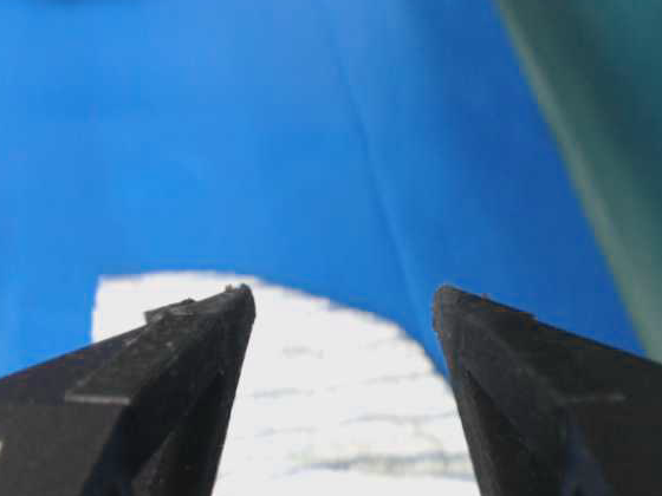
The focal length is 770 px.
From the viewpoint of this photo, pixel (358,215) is 0.55 m away.
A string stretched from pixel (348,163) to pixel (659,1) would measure 0.24 m.
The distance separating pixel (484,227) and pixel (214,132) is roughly 0.21 m.
